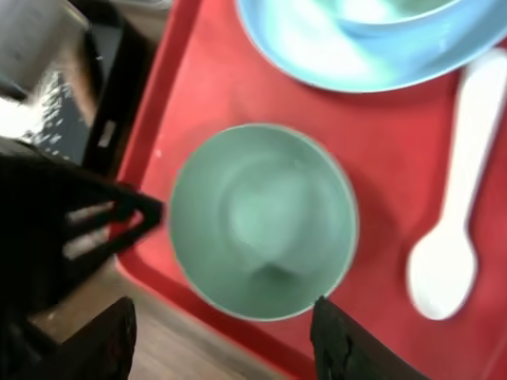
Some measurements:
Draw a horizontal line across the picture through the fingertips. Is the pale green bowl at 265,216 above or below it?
Above.

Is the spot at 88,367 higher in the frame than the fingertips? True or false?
False.

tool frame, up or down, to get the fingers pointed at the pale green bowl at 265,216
down

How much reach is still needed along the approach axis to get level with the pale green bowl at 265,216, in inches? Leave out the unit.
5.8

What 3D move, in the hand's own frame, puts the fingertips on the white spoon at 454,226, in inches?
right 5.3; down 1.2; forward 3.9

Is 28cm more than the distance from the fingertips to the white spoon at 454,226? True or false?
True.

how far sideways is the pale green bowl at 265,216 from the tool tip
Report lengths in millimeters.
right 29

